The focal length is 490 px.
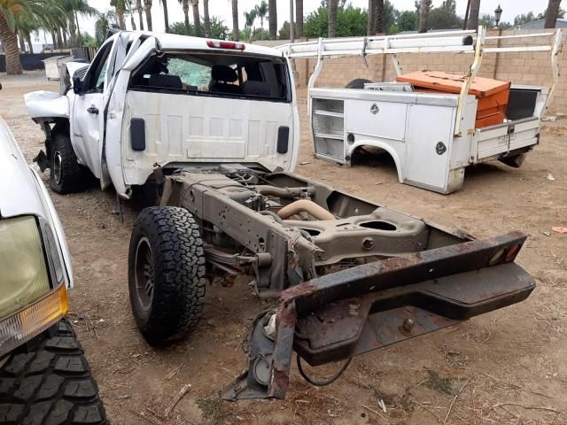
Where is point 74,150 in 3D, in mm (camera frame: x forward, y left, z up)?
(5945, 2507, 751)

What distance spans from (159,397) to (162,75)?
2.89m

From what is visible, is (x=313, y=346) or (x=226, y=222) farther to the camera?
(x=226, y=222)

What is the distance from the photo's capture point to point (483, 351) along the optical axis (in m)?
3.19

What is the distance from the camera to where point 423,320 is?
2.61 m

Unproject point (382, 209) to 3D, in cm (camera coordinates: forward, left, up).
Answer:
(351, -70, 2)

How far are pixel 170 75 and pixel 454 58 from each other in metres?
11.9

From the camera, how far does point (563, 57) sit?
1230 cm

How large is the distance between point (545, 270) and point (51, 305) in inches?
159

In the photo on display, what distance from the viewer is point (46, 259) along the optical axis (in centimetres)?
174

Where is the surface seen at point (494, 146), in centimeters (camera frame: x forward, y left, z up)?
(673, -287, 90)

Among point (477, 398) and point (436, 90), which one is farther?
point (436, 90)

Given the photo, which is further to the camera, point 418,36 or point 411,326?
point 418,36

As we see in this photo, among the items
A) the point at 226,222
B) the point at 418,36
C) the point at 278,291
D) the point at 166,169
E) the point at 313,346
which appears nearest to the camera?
the point at 313,346

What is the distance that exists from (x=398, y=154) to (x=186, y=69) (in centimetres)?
320

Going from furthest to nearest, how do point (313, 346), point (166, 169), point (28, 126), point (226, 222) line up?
point (28, 126), point (166, 169), point (226, 222), point (313, 346)

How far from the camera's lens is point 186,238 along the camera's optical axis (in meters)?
3.03

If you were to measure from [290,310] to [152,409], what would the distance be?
1090 mm

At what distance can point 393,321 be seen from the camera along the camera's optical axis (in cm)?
254

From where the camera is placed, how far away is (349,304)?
2.38 metres

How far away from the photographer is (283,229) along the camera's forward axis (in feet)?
9.01

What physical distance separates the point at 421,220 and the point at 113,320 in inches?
88.2

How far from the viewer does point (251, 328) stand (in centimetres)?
229
